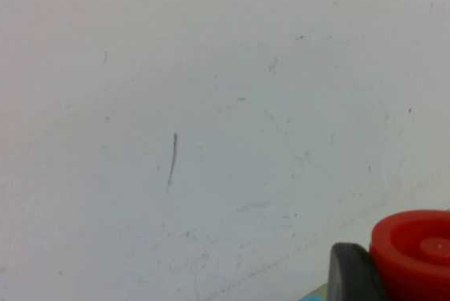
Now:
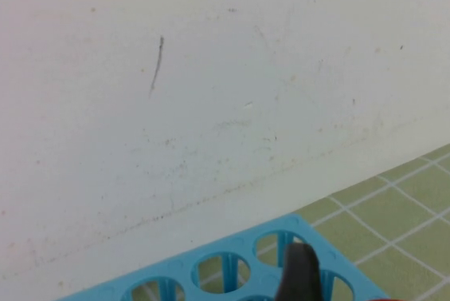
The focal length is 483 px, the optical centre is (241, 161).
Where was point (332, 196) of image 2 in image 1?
hidden
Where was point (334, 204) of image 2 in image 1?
hidden
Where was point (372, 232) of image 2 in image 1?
hidden
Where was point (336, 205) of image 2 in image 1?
hidden
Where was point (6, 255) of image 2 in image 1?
out of view
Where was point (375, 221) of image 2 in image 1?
hidden
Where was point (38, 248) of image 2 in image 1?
out of view
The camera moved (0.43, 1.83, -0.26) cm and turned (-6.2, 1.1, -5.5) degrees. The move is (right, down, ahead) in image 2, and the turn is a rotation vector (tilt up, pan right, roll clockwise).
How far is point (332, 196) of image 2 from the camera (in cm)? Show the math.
In image 1: hidden, so can't triangulate
Depth ≈ 36.7 cm
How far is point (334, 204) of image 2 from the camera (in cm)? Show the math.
In image 1: hidden, so can't triangulate
Depth ≈ 35.7 cm
